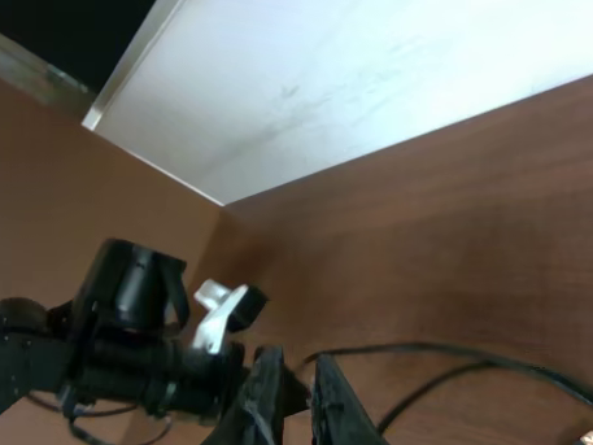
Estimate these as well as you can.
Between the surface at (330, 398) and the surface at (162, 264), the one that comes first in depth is the surface at (330, 398).
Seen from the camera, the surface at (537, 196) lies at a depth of 43 cm.
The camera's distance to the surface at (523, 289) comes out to 40 cm.
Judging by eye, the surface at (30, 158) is 89 cm from the camera.
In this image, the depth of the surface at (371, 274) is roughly 57 cm.
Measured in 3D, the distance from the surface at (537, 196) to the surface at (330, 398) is 44 cm.
